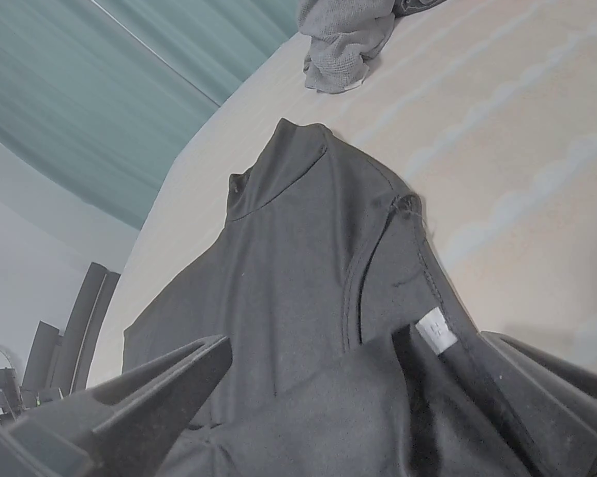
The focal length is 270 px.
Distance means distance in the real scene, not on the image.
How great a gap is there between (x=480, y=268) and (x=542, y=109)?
4.54 inches

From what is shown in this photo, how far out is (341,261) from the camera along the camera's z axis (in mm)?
186

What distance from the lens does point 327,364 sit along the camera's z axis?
0.159m

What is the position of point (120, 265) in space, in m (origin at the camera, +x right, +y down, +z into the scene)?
(-1.554, 0.259, 2.175)

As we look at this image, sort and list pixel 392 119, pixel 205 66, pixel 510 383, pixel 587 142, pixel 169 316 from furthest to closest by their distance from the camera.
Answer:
pixel 205 66, pixel 169 316, pixel 392 119, pixel 587 142, pixel 510 383

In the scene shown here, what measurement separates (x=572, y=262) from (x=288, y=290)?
18.9cm

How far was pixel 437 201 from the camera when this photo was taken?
15.3cm

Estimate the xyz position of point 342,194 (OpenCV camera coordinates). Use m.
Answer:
(0.034, -0.035, 0.207)

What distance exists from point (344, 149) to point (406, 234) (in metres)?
0.112

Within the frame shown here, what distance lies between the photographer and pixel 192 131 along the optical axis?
162.7 centimetres

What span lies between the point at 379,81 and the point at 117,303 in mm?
955

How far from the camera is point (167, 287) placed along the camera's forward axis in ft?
1.427

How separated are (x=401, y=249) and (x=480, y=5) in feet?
1.038

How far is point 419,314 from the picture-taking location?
13.3 centimetres

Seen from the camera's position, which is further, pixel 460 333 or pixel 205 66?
pixel 205 66

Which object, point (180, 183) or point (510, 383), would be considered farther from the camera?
point (180, 183)

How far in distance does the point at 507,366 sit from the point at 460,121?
172 millimetres

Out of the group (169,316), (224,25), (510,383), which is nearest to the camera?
(510,383)

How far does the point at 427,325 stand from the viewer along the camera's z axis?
12.6cm

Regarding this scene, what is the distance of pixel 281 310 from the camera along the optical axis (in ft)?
0.699

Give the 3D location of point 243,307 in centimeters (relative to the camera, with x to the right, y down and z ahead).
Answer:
(-5.2, 6.4, 25.2)

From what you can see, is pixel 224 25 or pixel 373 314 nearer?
pixel 373 314

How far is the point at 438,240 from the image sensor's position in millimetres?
142
